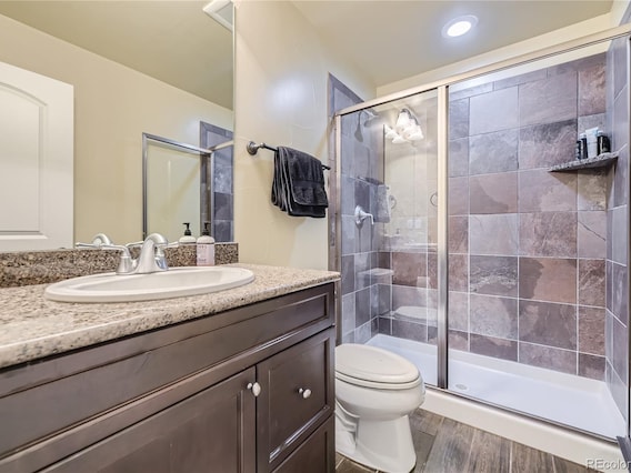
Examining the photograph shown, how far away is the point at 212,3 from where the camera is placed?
1340mm

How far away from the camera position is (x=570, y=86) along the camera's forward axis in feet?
6.69

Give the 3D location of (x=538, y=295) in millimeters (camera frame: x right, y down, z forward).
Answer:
(1551, 416, 2151)

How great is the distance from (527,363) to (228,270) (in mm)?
2241

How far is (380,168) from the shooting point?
2586 millimetres

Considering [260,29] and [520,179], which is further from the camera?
[520,179]

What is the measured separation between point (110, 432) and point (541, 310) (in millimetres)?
2534

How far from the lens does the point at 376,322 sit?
103 inches

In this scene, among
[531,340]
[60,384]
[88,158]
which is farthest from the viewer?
[531,340]

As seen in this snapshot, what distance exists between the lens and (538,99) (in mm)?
2138

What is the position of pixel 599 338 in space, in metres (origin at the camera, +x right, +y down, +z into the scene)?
(1.79, 0.64, 1.96)

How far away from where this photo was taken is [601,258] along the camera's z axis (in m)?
1.96

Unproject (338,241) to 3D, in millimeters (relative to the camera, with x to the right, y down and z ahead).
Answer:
(156, 35, 2125)

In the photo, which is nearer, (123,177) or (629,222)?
(123,177)

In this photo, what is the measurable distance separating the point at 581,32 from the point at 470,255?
1.58 meters

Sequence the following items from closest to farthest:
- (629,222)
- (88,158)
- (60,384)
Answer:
(60,384) < (88,158) < (629,222)

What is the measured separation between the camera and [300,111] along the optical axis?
180 centimetres

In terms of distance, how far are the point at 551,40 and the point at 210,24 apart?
2.21m

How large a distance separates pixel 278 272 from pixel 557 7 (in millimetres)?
2260

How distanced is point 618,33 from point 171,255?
2.21 metres

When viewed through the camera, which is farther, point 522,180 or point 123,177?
point 522,180

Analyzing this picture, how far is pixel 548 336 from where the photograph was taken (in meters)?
2.11

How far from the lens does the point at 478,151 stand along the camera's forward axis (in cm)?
233
